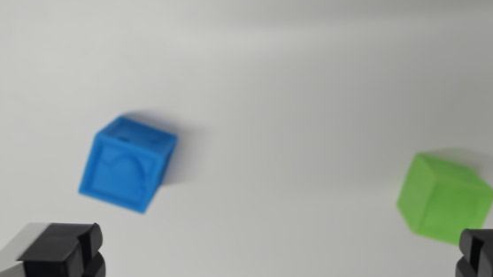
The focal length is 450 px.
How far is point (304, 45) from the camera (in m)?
0.381
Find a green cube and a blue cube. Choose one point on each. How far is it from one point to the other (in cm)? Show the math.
Green cube: at (445, 198), depth ≈ 36.7 cm
Blue cube: at (130, 153), depth ≈ 34.3 cm
Gap across the image ≈ 25.1 cm
Depth gap = 36.7 - 34.3 = 2.4 cm
Straight-line distance = sqrt(gap across the image^2 + depth gap^2) = sqrt(25.1^2 + 2.4^2) = 25.2 cm
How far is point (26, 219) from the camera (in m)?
0.417
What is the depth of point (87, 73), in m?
0.382
